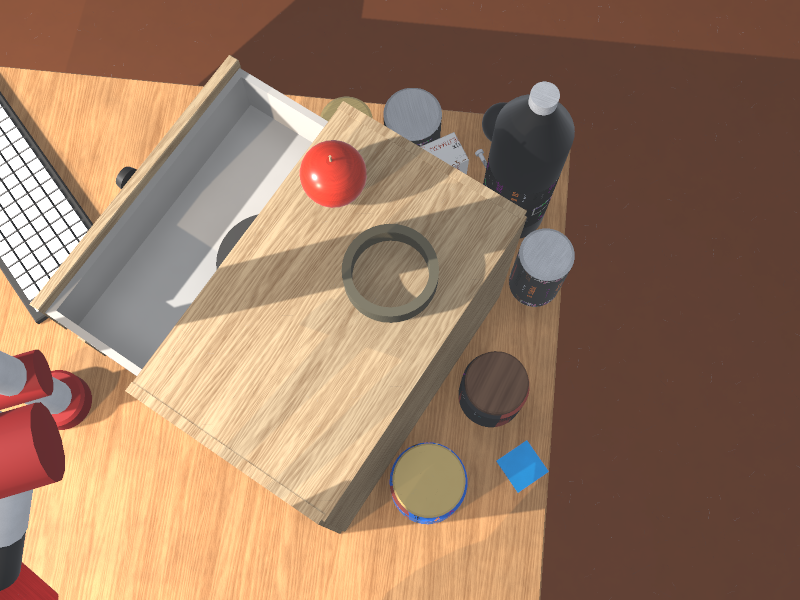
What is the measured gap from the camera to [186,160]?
38.88 inches

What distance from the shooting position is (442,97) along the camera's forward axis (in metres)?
2.263

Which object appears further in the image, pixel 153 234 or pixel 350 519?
pixel 350 519

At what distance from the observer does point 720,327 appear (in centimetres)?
209.4

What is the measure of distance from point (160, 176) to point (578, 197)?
55.45 inches

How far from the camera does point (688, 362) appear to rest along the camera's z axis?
6.798ft

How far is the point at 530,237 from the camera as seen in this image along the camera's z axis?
1085mm

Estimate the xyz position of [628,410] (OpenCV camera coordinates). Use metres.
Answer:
(0.513, 0.248, 2.043)

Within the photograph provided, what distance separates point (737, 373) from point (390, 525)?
1.234 metres

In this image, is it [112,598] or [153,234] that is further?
[112,598]

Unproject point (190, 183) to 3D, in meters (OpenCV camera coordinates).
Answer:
(-0.236, -0.131, 1.025)

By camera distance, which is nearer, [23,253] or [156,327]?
[156,327]

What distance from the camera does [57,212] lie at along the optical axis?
3.974 ft

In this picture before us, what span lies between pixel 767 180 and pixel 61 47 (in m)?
1.786

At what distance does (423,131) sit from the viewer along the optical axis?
3.734 ft

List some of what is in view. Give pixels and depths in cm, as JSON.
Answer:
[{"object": "can", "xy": [541, 267], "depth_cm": 107.5}, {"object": "bottle", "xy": [530, 151], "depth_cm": 97.7}]

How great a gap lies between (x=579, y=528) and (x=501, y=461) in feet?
3.054

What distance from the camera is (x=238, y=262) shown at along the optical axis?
90.4 centimetres
